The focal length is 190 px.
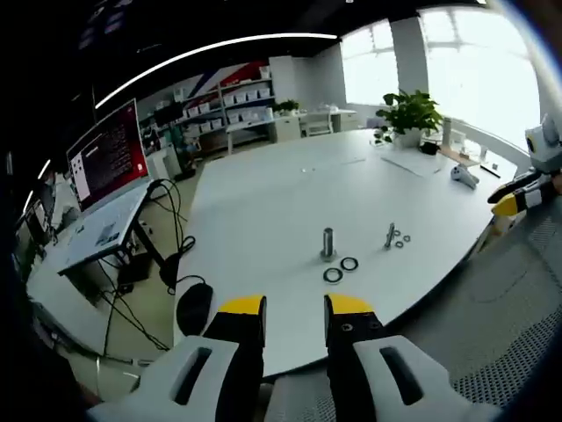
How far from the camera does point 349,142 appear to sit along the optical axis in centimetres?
101.4

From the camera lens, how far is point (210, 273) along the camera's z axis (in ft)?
1.152

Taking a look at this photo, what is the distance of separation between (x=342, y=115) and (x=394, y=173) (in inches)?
115.73

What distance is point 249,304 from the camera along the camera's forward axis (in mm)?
92

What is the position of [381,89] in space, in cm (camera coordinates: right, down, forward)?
(168.7, -233.0, 261.7)

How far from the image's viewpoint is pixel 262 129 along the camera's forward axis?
194.93 inches

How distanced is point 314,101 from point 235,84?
2.433 metres

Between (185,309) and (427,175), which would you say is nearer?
(185,309)

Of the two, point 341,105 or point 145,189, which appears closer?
point 145,189

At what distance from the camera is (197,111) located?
13.967 feet

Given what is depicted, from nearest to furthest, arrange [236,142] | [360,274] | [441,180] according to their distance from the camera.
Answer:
1. [360,274]
2. [441,180]
3. [236,142]

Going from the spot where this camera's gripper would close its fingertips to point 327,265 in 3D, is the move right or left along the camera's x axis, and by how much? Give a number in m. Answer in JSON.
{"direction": "right", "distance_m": 0.069}

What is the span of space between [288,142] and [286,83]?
15.363 ft

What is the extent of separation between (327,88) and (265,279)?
5.459 m

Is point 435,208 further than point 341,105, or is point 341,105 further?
point 341,105

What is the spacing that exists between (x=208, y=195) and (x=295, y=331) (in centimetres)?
59.6

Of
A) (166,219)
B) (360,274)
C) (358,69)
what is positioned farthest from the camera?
(358,69)

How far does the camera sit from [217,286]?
32.4 centimetres

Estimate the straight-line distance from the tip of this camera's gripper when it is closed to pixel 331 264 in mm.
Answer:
231

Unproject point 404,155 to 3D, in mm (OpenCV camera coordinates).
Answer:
(563, -290, 774)

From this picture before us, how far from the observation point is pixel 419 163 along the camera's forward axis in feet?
2.234

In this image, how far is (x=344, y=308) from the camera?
0.084 meters

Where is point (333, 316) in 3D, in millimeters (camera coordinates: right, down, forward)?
(20, 51, 79)

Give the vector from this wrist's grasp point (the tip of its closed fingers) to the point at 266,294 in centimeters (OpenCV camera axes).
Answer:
(-4.2, 9.3, 17.7)

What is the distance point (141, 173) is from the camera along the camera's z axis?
364 mm

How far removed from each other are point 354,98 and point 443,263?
4.369 meters

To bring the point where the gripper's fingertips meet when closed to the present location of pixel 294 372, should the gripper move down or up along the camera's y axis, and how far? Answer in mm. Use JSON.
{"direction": "down", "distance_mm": 172}
